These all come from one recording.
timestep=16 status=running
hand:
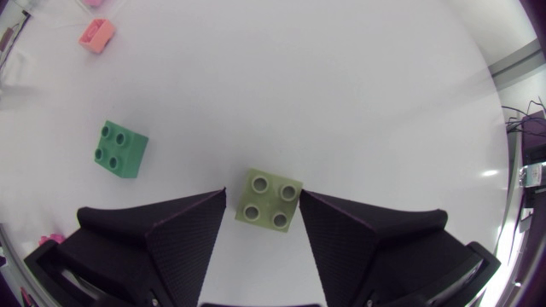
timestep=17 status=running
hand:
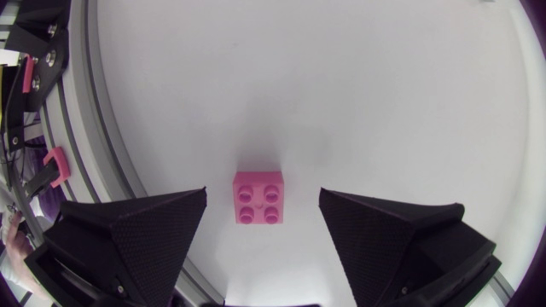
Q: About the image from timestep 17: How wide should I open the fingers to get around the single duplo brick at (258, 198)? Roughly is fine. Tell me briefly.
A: I'd say 0.03 m.
